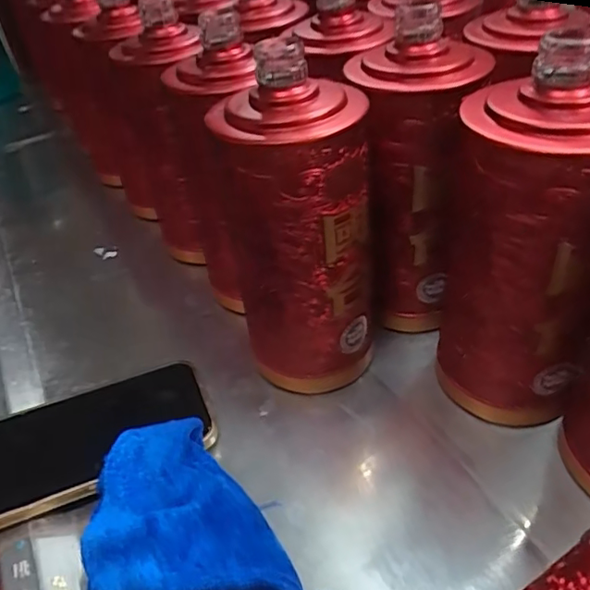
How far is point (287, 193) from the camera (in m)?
0.29
